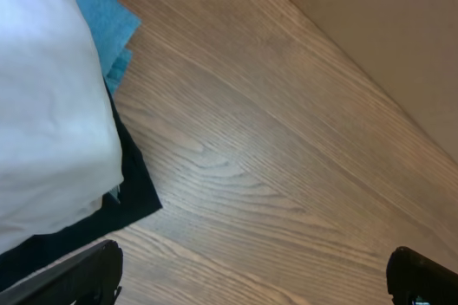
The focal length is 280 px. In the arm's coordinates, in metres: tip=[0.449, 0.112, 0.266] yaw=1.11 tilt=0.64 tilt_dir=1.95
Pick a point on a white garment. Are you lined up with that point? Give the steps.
White garment: pixel (50, 147)
Where the gripper would land if it went straight down: (156, 184)
Gap right in the picture ≈ -0.084 m
Gap up in the picture ≈ 0.040 m
Picture right, in the arm's axes = (cos(yaw), sin(yaw)) = (cos(1.11), sin(1.11)) = (0.445, 0.896)
Picture up, in the arm's axes = (-sin(yaw), cos(yaw)) = (-0.896, 0.445)
Move = gap right × picture right + gap up × picture up = -0.084 × (0.445, 0.896) + 0.040 × (-0.896, 0.445) = (-0.073, -0.057) m
Target = tip + move = (0.449, 0.112) + (-0.073, -0.057) = (0.376, 0.055) m
Distance to move = √((-0.073)² + (-0.057)²) = 0.093 m
Lined up (within 0.02 m)? 0.093 ≥ 0.02, so no
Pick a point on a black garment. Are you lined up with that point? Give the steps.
Black garment: pixel (42, 248)
Where the gripper would land if it went straight down: (156, 184)
Gap right in the picture ≈ -0.106 m
Gap up in the picture ≈ -0.054 m
Picture right, in the arm's axes = (cos(yaw), sin(yaw)) = (cos(1.11), sin(1.11)) = (0.445, 0.896)
Picture up, in the arm's axes = (-sin(yaw), cos(yaw)) = (-0.896, 0.445)
Move = gap right × picture right + gap up × picture up = -0.106 × (0.445, 0.896) + (-0.054) × (-0.896, 0.445) = (0.001, -0.119) m
Target = tip + move = (0.449, 0.112) + (0.001, -0.119) = (0.450, -0.007) m
Distance to move = √(0.001² + (-0.119)²) = 0.119 m
Lined up (within 0.02 m)? 0.119 ≥ 0.02, so no
